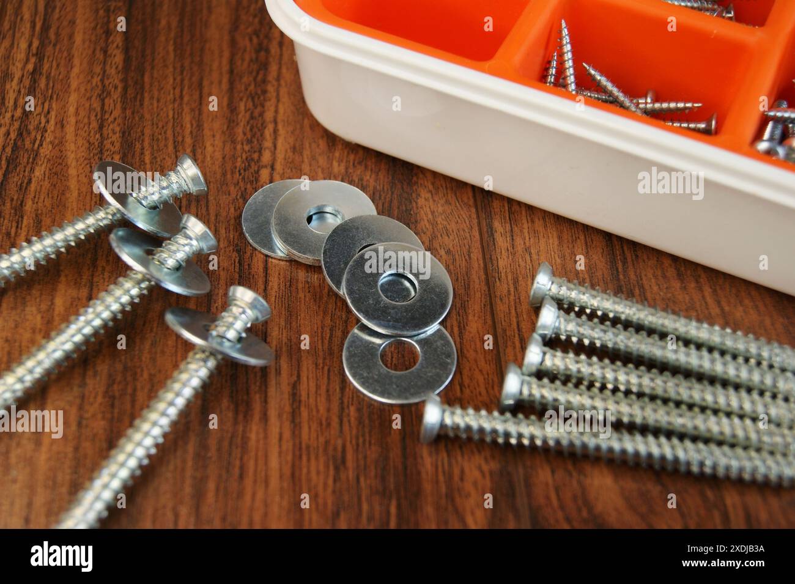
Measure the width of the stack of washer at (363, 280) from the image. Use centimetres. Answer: 2.2
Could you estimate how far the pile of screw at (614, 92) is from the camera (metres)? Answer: 0.275
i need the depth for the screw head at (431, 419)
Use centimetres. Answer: 22.9
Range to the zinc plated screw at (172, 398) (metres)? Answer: 0.226
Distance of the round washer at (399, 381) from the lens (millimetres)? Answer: 244
